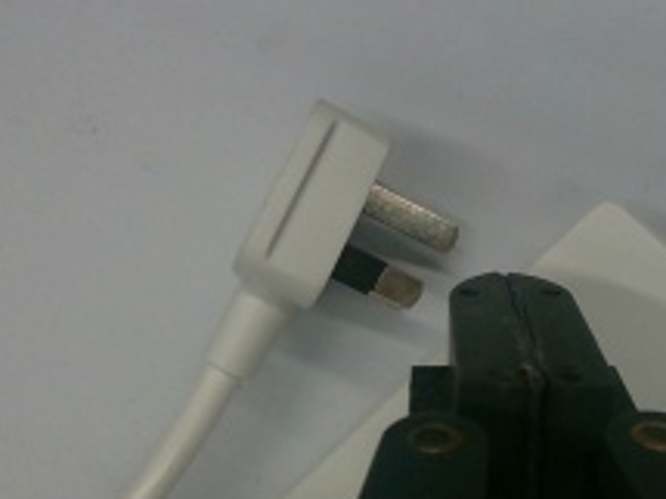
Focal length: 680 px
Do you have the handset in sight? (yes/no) No.
